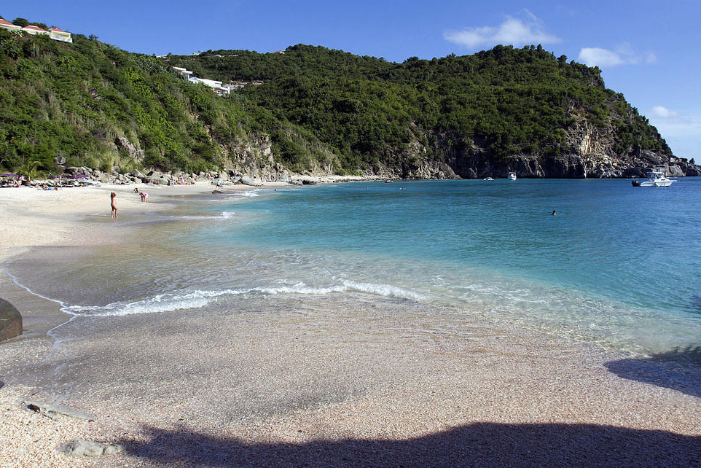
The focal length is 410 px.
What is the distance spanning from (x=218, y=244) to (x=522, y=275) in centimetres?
1038

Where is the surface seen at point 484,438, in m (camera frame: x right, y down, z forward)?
(1.21, 1.83, 3.68)

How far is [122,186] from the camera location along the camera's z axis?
39.1 meters

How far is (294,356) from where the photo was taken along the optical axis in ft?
18.4

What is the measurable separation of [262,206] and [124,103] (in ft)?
115

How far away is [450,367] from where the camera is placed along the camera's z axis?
17.8 ft

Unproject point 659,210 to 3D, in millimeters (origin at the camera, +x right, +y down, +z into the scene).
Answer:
(25540, -1949, 33727)

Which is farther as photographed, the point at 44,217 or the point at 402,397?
the point at 44,217

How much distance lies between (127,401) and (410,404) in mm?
2963

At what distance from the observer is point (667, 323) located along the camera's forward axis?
295 inches

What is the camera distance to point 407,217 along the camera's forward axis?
2748 cm

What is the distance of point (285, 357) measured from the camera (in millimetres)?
5587

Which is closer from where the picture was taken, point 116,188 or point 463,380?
point 463,380

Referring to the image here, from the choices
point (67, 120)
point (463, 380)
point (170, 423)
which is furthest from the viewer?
point (67, 120)

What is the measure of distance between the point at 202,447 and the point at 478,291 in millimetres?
7399

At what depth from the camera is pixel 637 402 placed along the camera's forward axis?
455 centimetres

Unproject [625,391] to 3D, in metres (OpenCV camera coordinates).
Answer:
(3.23, 1.85, 4.80)

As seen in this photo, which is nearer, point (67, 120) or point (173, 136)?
point (67, 120)

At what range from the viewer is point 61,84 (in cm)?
4758

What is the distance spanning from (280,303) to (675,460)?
638 cm

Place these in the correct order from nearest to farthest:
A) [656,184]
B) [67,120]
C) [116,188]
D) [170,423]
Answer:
[170,423] < [116,188] < [67,120] < [656,184]

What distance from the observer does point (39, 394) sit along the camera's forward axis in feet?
14.3

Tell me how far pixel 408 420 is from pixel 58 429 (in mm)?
3123
